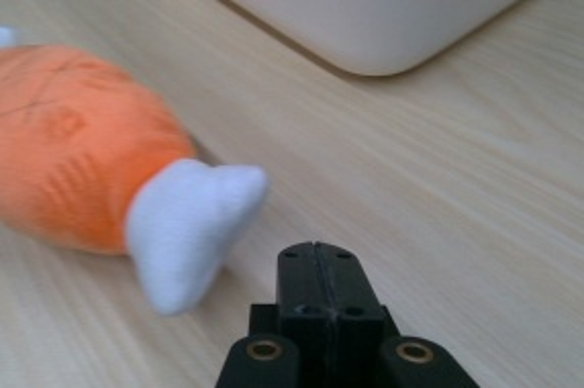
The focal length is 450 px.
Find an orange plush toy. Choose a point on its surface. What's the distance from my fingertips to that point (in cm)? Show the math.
Where the fingertips would meet: pixel (304, 270), depth ≈ 11.2 cm
Orange plush toy: pixel (70, 152), depth ≈ 14.2 cm
Forward = object depth - fingertip depth = 14.2 - 11.2 = 3.0 cm
Right of the fingertips ≈ -7.2 cm
Down from the fingertips ≈ -3.6 cm
Total distance = √(forward² + right² + down²) = √(3.0² + (-7.2)² + (-3.6)²) = 8.6 cm
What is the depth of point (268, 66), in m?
0.23
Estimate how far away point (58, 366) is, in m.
0.15
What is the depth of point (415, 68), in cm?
21.6
